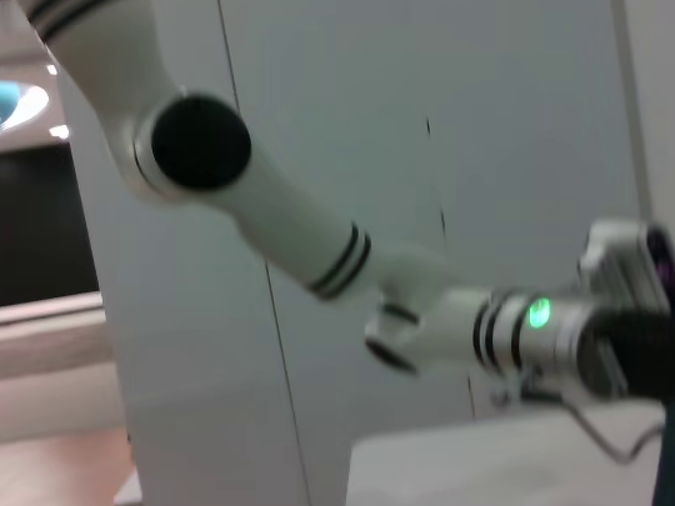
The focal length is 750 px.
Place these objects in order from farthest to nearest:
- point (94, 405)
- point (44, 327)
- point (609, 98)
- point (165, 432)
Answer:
point (44, 327), point (94, 405), point (165, 432), point (609, 98)

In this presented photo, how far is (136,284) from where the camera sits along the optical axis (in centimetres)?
158.9

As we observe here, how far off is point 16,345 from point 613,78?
4060 millimetres

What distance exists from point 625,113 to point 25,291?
3947 mm

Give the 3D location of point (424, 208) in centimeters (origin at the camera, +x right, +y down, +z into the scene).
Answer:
(16.7, -8.7, 145.3)

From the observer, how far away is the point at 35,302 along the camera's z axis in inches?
177.13

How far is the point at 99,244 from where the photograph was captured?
1.593 meters

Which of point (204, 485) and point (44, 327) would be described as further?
point (44, 327)

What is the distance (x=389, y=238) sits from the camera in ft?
4.828

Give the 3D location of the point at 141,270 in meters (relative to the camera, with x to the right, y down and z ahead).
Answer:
(-0.407, 0.036, 1.584)

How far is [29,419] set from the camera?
3.713m

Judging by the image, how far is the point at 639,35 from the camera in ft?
4.211

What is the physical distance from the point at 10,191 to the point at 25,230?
0.784 feet

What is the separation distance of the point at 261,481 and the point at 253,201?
1233mm

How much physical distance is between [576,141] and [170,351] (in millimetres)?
913

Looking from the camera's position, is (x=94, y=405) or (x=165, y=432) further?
(x=94, y=405)

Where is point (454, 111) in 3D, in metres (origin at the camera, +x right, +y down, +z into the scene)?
(0.220, -0.266, 1.424)

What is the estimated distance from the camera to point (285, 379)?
156.6 cm

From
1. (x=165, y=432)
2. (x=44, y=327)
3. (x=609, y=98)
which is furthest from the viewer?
(x=44, y=327)

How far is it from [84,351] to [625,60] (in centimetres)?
384.5

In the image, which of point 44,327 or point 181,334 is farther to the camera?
point 44,327

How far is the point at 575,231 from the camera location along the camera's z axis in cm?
140.6

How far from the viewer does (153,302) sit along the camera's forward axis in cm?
158.8
